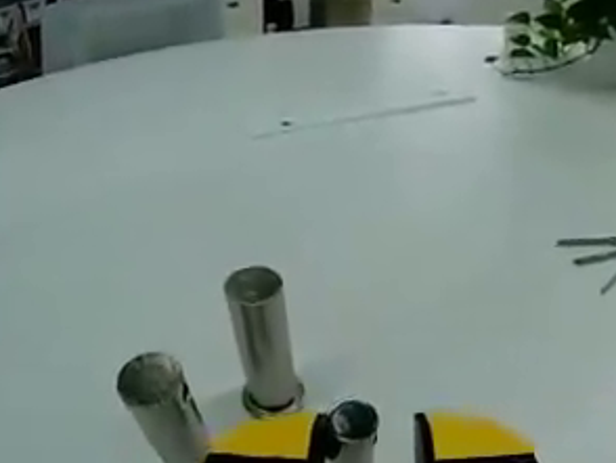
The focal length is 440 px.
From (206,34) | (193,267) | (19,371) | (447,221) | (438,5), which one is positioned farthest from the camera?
(438,5)

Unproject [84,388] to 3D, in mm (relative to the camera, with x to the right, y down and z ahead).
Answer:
(-107, 73, 181)

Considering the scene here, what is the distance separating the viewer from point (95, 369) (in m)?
0.19

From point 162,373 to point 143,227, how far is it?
19.9 centimetres

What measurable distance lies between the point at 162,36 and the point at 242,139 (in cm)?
65.7

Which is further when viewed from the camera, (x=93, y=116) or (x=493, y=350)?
(x=93, y=116)

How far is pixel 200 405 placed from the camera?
178 mm

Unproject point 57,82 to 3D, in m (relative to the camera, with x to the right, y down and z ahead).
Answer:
(-0.482, -0.273, 0.711)

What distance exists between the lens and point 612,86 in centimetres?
65.2

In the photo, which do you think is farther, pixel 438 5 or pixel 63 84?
pixel 438 5

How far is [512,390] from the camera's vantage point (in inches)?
6.85

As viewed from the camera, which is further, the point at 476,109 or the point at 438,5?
the point at 438,5

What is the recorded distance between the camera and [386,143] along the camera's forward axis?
0.40m

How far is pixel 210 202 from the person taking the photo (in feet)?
1.05

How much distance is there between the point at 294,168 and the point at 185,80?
1.173ft

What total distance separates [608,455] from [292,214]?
9.37 inches

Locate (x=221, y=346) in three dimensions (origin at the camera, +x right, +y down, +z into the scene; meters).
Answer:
(-0.042, 0.055, 0.205)

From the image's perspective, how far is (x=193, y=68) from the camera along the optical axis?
697 millimetres

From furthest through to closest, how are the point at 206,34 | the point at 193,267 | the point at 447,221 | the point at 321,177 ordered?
the point at 206,34 > the point at 321,177 > the point at 447,221 > the point at 193,267

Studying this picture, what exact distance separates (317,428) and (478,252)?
189 millimetres

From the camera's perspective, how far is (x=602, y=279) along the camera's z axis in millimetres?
230

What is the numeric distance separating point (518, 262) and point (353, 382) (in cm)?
13.4

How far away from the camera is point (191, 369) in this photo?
194 mm
